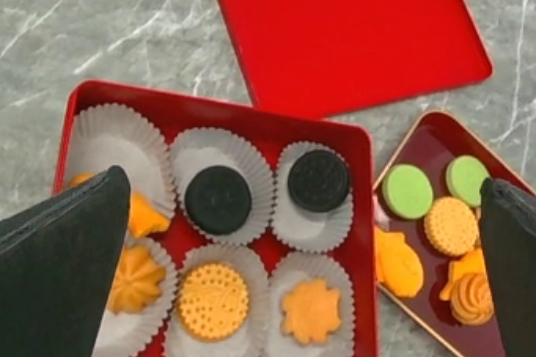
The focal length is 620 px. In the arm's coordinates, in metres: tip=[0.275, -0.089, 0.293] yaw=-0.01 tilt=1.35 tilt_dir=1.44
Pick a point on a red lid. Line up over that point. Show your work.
Red lid: pixel (338, 2)
Where the gripper would land: (109, 316)
Offset right in the image: about 0.151 m
Offset up in the image: about 0.276 m
Image right, in the arm's axes = (cos(yaw), sin(yaw)) = (cos(-0.01), sin(-0.01)) = (1.000, -0.010)
Image up, in the arm's axes = (-sin(yaw), cos(yaw)) = (0.010, 1.000)
Move = offset right * image right + offset up * image up = 0.151 * (1.000, -0.010) + 0.276 * (0.010, 1.000) = (0.154, 0.274) m
New position = tip + move = (0.275, -0.089) + (0.154, 0.274) = (0.429, 0.185) m
Distance to move = sqrt(0.154^2 + 0.274^2) = 0.314 m
Already lined up (within 0.02 m)? 0.314 >= 0.02, so no
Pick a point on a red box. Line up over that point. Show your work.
Red box: pixel (219, 109)
Where the gripper would land: (109, 316)
Offset right in the image: about 0.041 m
Offset up in the image: about 0.126 m
Image right, in the arm's axes = (cos(yaw), sin(yaw)) = (cos(-0.01), sin(-0.01)) = (1.000, -0.010)
Image up, in the arm's axes = (-sin(yaw), cos(yaw)) = (0.010, 1.000)
Move = offset right * image right + offset up * image up = 0.041 * (1.000, -0.010) + 0.126 * (0.010, 1.000) = (0.042, 0.126) m
New position = tip + move = (0.275, -0.089) + (0.042, 0.126) = (0.317, 0.037) m
Distance to move = sqrt(0.042^2 + 0.126^2) = 0.133 m
Already lined up (within 0.02 m)? 0.133 >= 0.02, so no
